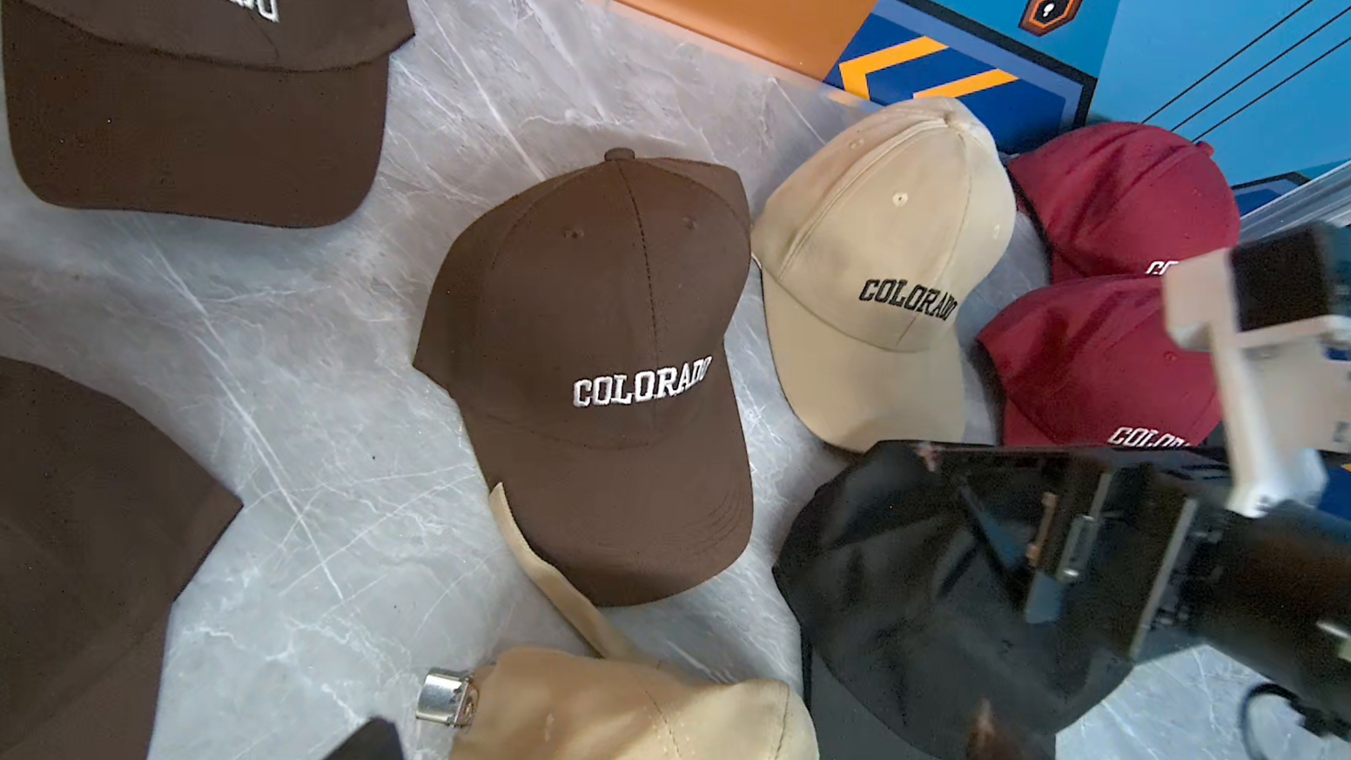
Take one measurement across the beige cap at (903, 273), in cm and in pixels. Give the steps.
True size ≈ 16.0 cm
Endpoints: (763, 288), (995, 264)
Apparent size = √((995 - 763)² + (288 - 264)²) = 233 px
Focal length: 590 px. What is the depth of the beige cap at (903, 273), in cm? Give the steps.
Distance = focal length × true size / apparent size = 590 × 16.0 / 233 = 40.5 cm
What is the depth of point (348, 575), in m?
0.283
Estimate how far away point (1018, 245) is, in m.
0.553
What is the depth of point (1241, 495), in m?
0.203
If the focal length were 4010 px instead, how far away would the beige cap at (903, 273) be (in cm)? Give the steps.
Distance = focal length × true size / apparent size = 4010 × 16.0 / 233 = 275.4 cm
